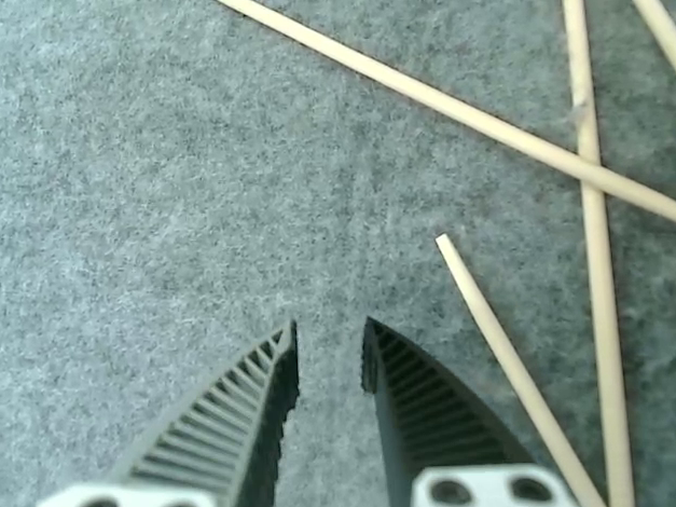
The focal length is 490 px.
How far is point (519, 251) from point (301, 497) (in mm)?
101

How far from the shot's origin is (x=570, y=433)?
138 mm

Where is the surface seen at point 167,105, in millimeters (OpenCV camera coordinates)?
(-67, -58, 192)

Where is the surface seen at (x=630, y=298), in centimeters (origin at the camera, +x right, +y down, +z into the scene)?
(8.4, 1.3, 14.1)

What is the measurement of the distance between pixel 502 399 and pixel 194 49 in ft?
0.557

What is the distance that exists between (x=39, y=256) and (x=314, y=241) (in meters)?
0.113

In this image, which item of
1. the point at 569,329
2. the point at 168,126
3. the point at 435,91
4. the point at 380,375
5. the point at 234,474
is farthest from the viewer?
the point at 168,126

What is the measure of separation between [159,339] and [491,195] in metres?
0.124

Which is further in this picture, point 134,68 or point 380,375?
point 134,68

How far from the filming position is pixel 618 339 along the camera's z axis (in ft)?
0.455

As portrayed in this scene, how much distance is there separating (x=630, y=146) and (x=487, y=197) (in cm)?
4.4

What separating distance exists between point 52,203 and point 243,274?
90 millimetres

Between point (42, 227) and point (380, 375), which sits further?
point (42, 227)

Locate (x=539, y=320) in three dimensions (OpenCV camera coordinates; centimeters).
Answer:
(6.0, 2.0, 14.5)

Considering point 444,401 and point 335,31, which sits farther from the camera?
point 335,31

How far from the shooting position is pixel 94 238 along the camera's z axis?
188 millimetres

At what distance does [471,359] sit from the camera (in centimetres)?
14.7

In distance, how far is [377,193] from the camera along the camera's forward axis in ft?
0.540

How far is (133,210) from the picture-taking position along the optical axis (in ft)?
0.612

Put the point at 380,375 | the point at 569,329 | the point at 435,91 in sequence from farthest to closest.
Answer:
the point at 435,91 → the point at 569,329 → the point at 380,375

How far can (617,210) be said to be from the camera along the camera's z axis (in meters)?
0.146

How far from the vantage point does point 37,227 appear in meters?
0.196

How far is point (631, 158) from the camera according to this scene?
148 mm
